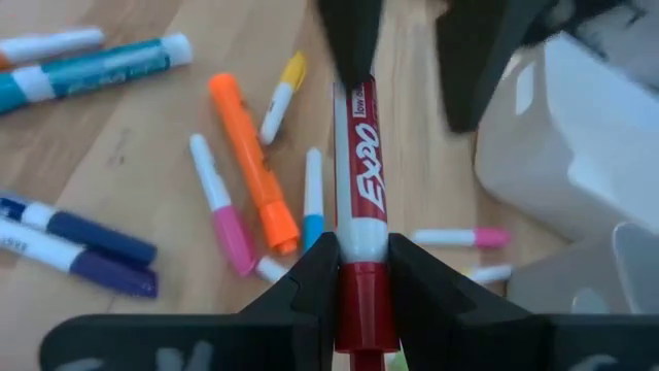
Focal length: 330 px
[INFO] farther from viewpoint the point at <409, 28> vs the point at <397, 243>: the point at <409, 28>
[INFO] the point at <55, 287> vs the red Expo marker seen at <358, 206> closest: the red Expo marker seen at <358, 206>
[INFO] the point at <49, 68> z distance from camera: 173 mm
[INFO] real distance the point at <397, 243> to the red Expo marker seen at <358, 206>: 16 mm
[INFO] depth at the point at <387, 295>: 89 mm
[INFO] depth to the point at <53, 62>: 176 mm
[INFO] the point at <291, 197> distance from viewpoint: 210 mm
